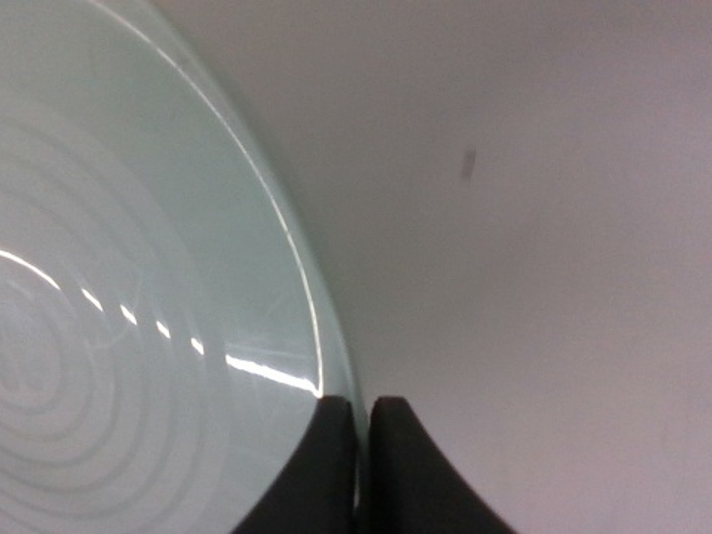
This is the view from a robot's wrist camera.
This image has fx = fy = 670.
In this image, the depth of the mint green bowl at pixel (74, 282) is roughly 13.4 cm.
In this image, the depth of the spot at (214, 160) is roughly 12.8 cm.
In this image, the depth of the spot at (605, 83) is roughly 17.9 cm.
In this image, the depth of the spot at (689, 147) is roughly 17.8 cm.
In this image, the depth of the spot at (390, 239) is roughly 19.3 cm.
In this image, the depth of the spot at (702, 246) is roughly 18.1 cm.
The spot at (478, 189) has a depth from the camera of 18.8 cm.
Going straight from the mint green bowl at pixel (74, 282) to the spot at (390, 239) covers 9.0 cm.
